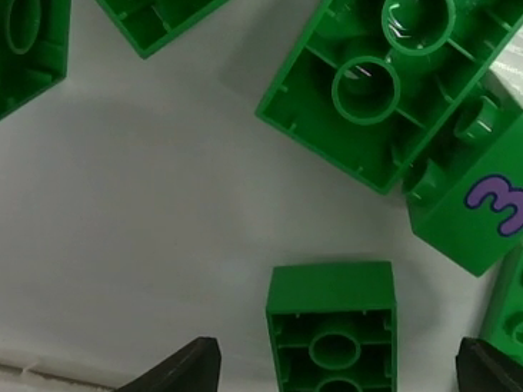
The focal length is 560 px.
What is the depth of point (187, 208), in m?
0.144
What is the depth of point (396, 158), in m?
0.115
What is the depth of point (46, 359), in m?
0.172
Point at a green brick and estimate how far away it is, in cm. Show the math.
Location: (332, 311)
Endpoints: (274, 353), (396, 347)
Size in pixels = sqrt((396 - 274)^2 + (353 - 347)^2) = 122 px
Physical size ≈ 3.1 cm
Distance = focal length * physical size / size in pixels = 560 * 3.1 / 122 = 14.2 cm
